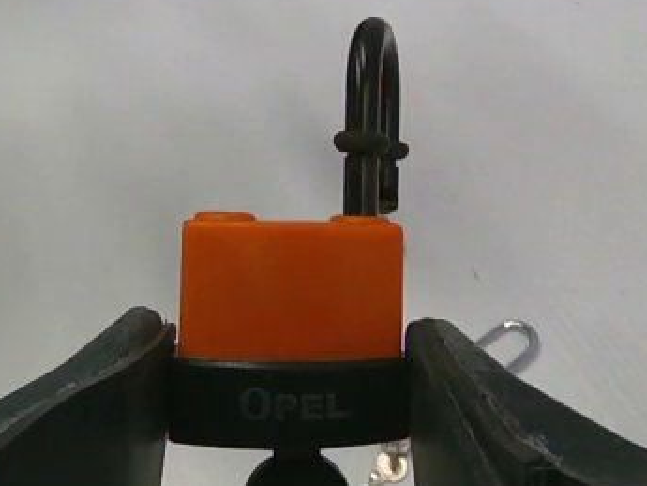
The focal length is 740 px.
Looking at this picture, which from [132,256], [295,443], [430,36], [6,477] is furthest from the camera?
[430,36]

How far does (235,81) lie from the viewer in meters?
0.522

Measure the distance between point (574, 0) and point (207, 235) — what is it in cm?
44.4

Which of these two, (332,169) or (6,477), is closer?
(6,477)

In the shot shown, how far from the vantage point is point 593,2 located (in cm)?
49.4

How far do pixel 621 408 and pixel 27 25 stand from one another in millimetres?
544

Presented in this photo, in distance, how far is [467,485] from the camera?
90 mm

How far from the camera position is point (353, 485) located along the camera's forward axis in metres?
0.351

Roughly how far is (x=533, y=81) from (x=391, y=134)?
352mm

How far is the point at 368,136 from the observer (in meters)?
0.139

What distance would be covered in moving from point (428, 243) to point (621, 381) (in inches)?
4.86

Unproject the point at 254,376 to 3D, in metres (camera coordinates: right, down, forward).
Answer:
(-0.012, 0.023, 0.126)

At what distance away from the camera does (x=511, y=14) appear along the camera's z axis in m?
0.504

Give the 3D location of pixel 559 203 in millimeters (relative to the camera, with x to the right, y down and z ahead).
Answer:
(131, -22, 412)

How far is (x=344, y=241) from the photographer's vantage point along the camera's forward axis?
0.132m

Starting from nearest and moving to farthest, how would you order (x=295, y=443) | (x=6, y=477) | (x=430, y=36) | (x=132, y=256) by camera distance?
1. (x=6, y=477)
2. (x=295, y=443)
3. (x=132, y=256)
4. (x=430, y=36)

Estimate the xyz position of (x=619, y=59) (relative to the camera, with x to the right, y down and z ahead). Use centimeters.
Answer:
(18.5, -11.5, 46.2)

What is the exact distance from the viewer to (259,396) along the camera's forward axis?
0.412ft

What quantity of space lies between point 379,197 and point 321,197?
0.304m

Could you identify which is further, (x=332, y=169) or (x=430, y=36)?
(x=430, y=36)

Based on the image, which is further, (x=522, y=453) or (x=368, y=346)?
(x=368, y=346)

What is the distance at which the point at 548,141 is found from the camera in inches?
17.24

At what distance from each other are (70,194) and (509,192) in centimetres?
28.7
